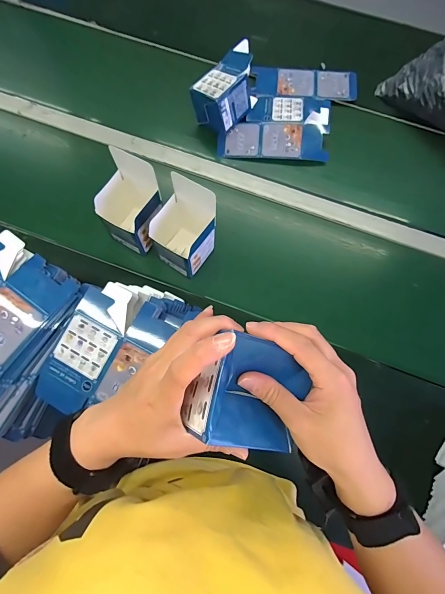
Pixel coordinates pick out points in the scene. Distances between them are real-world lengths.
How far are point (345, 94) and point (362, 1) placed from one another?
1242mm

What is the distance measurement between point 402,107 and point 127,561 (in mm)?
881

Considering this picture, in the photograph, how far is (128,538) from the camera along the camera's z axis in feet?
0.677

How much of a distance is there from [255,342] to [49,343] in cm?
34.2

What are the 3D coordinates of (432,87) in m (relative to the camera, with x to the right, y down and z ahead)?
(0.417, -0.414, 0.658)

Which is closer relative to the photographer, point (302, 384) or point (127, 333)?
point (302, 384)

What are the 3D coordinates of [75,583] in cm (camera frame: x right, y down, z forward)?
(-8.1, 15.8, 18.3)

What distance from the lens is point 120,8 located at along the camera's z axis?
2.481ft

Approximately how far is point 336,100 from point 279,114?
13.6 cm

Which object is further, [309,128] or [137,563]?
[309,128]

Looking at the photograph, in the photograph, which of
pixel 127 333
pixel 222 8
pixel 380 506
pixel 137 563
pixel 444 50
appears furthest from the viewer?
pixel 222 8

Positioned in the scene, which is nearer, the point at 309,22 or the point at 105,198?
the point at 105,198

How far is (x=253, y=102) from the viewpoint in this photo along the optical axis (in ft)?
2.372

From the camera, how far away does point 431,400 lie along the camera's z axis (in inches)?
22.32

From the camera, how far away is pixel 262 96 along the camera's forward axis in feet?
2.401

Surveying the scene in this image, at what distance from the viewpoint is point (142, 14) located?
758 mm

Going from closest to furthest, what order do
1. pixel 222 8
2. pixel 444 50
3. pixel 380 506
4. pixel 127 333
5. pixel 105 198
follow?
1. pixel 380 506
2. pixel 127 333
3. pixel 105 198
4. pixel 444 50
5. pixel 222 8

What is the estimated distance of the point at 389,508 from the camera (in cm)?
24.1

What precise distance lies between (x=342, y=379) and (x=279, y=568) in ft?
0.411

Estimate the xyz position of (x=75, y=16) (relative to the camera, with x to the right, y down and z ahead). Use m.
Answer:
(-0.348, -0.662, 0.786)

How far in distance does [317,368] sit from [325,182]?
576mm

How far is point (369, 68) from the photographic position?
859mm

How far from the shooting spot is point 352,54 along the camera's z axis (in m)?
0.856
